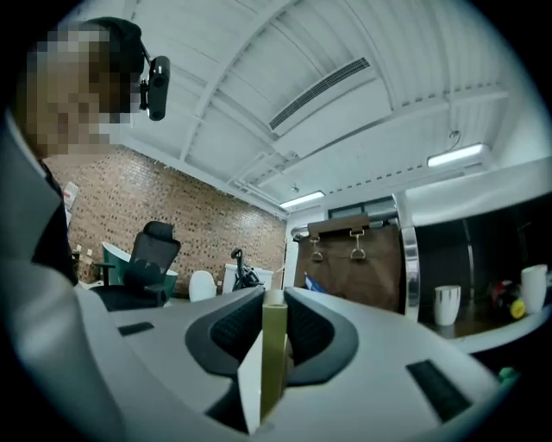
Q: Work out whether the surface at [243, 204] or the surface at [342, 151] is the more distant one.
A: the surface at [243, 204]
Q: How much more distant from the viewpoint is the surface at [204, 222] than the surface at [185, 259]?
A: 0.39 meters
Q: Can you tell if the surface at [300, 175] is more than 6 meters away from the camera?
A: no
Q: At what distance from the camera does the surface at [193, 142] appear?
A: 2.09 meters
